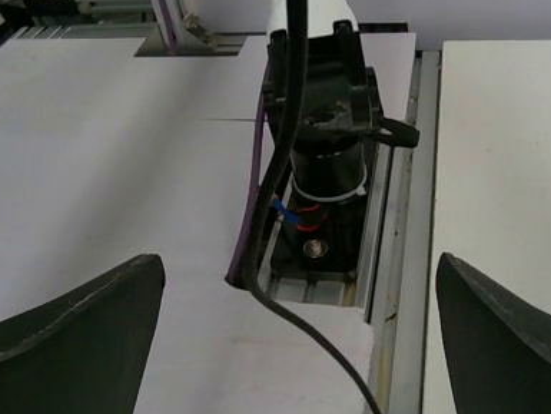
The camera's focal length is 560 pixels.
<question>If I drew a straight line from point (331, 195) to point (46, 131), how long would it be?
A) 95.8 centimeters
B) 152.5 centimeters
C) 60.2 centimeters
D) 37.8 centimeters</question>
<answer>D</answer>
<question>Guess how far point (46, 131) is from the lens.
A) 36.7 centimeters
B) 66.8 centimeters
C) 121.5 centimeters</question>
<answer>B</answer>
<question>I want to know how far point (248, 96) is from the camera.
A) 33.5 centimeters
B) 240.2 centimeters
C) 64.6 centimeters
D) 124.6 centimeters</question>
<answer>C</answer>
<question>Need depth of point (246, 86) from the camera.
A) 123.2 centimeters
B) 66.4 centimeters</question>
<answer>B</answer>
<question>camera to point (52, 221) distance pls
A) 118.9 centimeters
B) 54.5 centimeters
C) 80.5 centimeters</question>
<answer>B</answer>
<question>Checking: how far is point (183, 75) from my camera right now?
A) 71.1 centimeters
B) 100.4 centimeters</question>
<answer>A</answer>
<question>How far is point (246, 86) located from point (52, 221)?
A) 26.3 centimeters
B) 40.6 centimeters</question>
<answer>A</answer>
